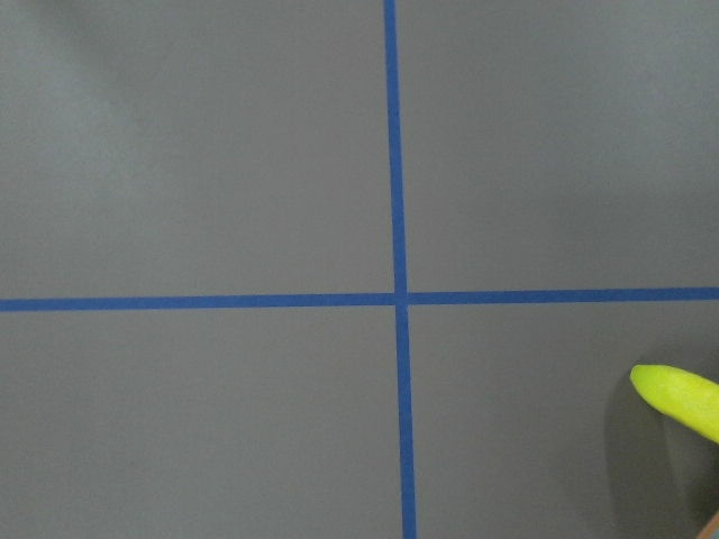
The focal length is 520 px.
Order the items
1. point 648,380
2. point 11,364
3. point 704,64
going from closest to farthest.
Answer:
point 648,380
point 11,364
point 704,64

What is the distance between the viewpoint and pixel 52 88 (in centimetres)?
43.5

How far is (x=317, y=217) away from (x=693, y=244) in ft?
0.97

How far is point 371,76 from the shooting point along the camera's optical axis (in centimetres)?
43.2

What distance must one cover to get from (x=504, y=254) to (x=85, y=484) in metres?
0.36

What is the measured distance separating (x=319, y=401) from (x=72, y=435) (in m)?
0.19

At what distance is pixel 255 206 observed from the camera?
41.6 centimetres

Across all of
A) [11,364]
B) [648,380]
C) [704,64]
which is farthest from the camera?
[704,64]

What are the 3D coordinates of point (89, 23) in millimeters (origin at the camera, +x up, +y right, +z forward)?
(214, -232, 446)

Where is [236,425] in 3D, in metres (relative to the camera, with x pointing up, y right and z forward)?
(-0.115, -0.092, 0.389)

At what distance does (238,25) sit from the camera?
17.41 inches

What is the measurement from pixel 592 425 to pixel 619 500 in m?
0.06

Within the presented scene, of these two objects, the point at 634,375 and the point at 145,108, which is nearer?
the point at 634,375

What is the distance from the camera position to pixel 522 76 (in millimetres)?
434

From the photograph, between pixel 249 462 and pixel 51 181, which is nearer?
pixel 249 462

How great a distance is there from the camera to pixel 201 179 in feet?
1.38

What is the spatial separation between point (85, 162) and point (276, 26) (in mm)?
194

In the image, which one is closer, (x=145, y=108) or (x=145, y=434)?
(x=145, y=434)

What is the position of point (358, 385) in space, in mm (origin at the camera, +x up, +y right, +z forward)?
(-86, 0, 393)

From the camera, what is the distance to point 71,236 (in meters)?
0.41

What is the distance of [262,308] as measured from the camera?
403 millimetres

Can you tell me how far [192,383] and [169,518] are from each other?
0.319ft

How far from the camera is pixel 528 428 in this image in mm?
387
